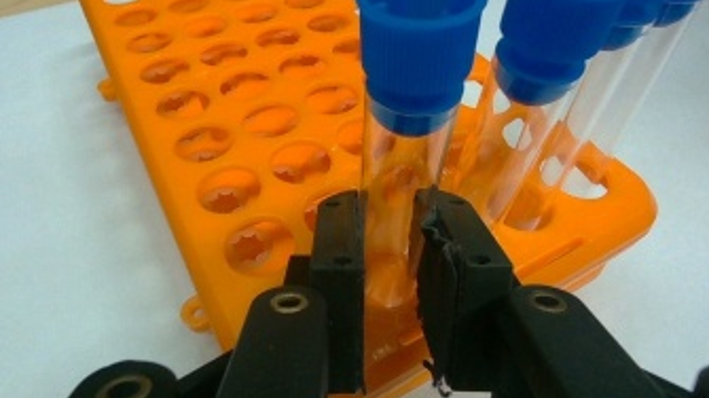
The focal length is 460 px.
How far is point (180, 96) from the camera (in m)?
0.159
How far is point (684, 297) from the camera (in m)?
0.162
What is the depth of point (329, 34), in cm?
18.1
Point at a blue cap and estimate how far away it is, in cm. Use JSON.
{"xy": [420, 1], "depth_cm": 5.3}
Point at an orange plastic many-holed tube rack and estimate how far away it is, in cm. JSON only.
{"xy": [227, 39], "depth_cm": 18.0}
